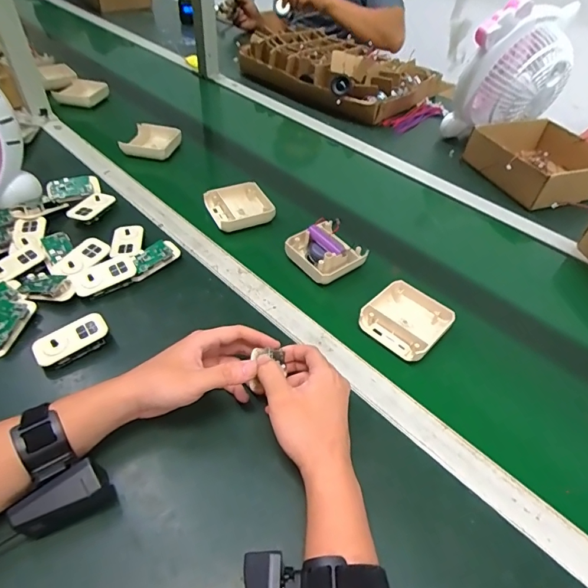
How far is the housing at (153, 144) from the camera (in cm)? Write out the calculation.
Edge pixels: (118, 142), (174, 151)
Actual span: about 11.1 cm
Span in pixels = sqrt((174 - 118)^2 + (151 - 142)^2) = 57 px
Focal length: about 420 px
Distance from the camera = focal length * actual span / span in pixels = 420 * 11.1 / 57 = 81.8 cm
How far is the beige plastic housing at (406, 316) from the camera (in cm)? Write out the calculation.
Edge pixels: (374, 297), (437, 341)
Actual span: about 9.8 cm
Span in pixels = sqrt((437 - 374)^2 + (341 - 297)^2) = 77 px
Distance from the camera = focal length * actual span / span in pixels = 420 * 9.8 / 77 = 53.5 cm
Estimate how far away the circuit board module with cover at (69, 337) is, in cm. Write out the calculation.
Edge pixels: (35, 360), (106, 324)
Actual span: about 9.1 cm
Span in pixels = sqrt((106 - 35)^2 + (360 - 324)^2) = 80 px
Distance from the camera = focal length * actual span / span in pixels = 420 * 9.1 / 80 = 47.8 cm
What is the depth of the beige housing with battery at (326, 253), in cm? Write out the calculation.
Edge pixels: (301, 230), (349, 272)
Actual span: about 9.1 cm
Span in pixels = sqrt((349 - 301)^2 + (272 - 230)^2) = 64 px
Distance from the camera = focal length * actual span / span in pixels = 420 * 9.1 / 64 = 59.7 cm
